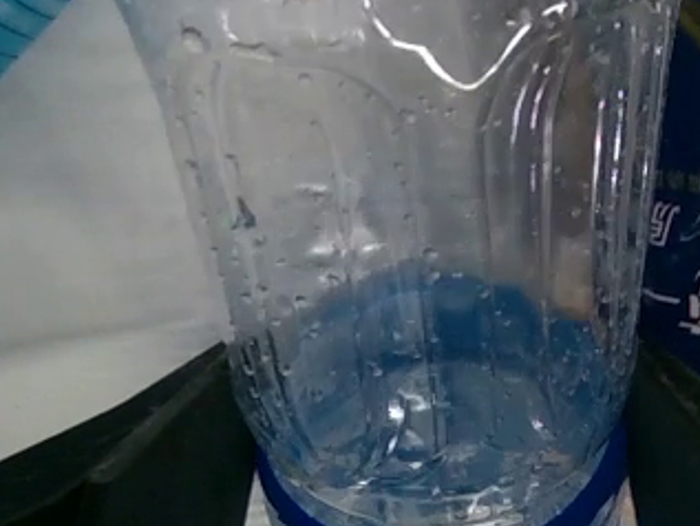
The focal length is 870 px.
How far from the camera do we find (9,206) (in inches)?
5.73

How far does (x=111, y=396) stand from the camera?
0.166 metres

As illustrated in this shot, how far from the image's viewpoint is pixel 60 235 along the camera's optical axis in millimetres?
150

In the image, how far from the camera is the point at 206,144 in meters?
0.135

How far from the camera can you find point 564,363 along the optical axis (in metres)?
0.127

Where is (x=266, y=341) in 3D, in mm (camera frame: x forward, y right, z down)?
(135, -12, 12)

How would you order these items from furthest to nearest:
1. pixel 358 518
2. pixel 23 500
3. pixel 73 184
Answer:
pixel 73 184 → pixel 358 518 → pixel 23 500

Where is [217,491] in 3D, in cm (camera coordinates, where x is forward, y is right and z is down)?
(12.5, -1.8, 3.2)

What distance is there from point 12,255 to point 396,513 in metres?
0.076

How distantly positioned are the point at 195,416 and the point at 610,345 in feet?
0.203

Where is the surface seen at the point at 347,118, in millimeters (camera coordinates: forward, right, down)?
(128, 0, -21)

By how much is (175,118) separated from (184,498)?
60 millimetres

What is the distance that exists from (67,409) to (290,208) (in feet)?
0.206

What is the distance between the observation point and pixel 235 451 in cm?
13.4

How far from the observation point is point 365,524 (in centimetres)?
12.3

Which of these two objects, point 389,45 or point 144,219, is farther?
point 144,219

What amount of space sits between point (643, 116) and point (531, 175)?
1.9 centimetres

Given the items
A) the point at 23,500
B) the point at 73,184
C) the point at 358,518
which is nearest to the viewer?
the point at 23,500

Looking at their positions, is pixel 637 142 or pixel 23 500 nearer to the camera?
pixel 23 500

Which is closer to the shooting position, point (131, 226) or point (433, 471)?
point (433, 471)

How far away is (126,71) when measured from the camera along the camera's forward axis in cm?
14.1

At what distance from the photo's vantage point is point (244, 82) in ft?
0.425
